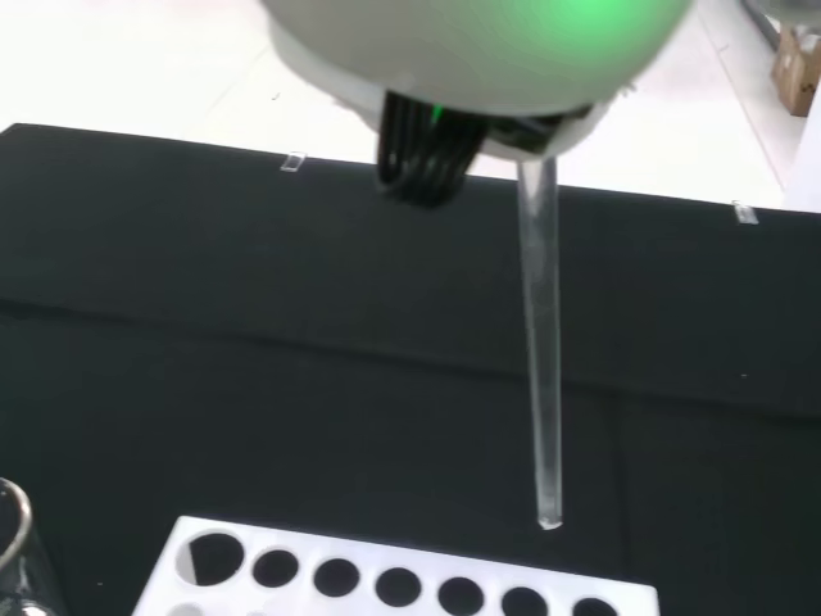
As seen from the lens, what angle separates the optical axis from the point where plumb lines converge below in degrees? 54 deg
